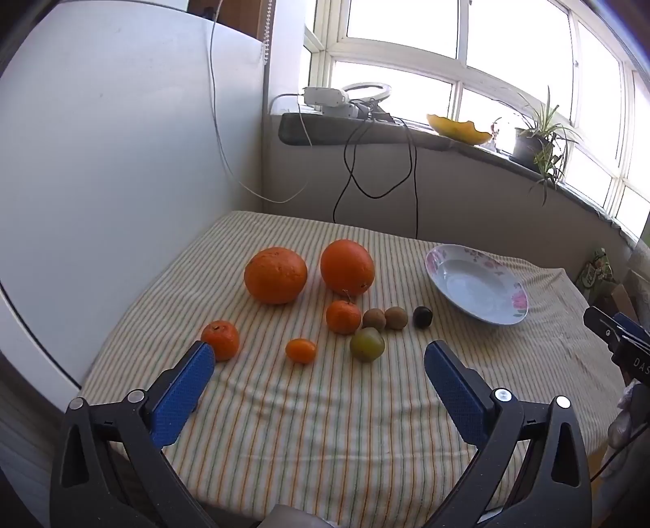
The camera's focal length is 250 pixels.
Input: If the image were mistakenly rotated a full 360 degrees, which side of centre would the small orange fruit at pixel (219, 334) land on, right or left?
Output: Left.
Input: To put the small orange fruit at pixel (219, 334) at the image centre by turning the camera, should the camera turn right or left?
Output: Left.
